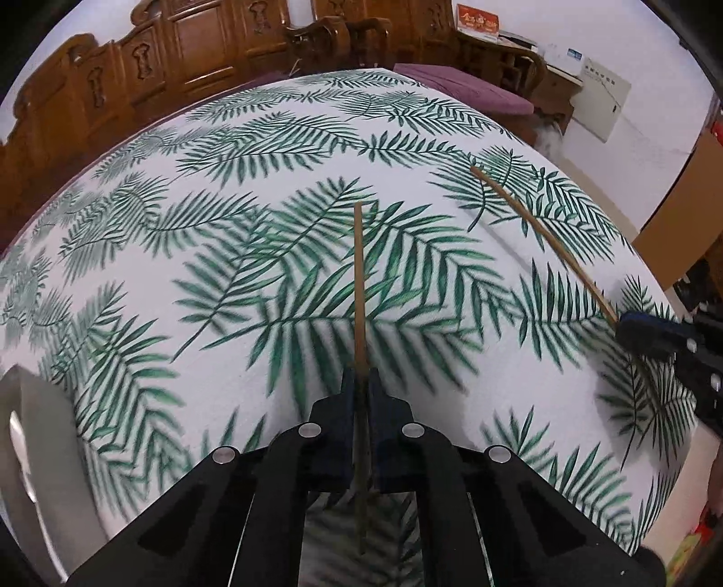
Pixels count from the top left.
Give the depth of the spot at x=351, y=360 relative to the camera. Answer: About 5.4 in
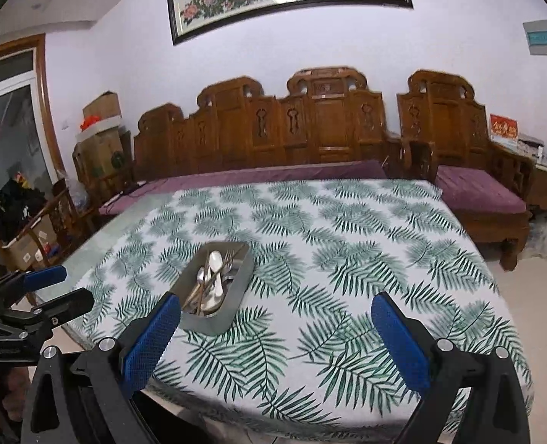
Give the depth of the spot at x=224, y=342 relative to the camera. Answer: About 13.7 in
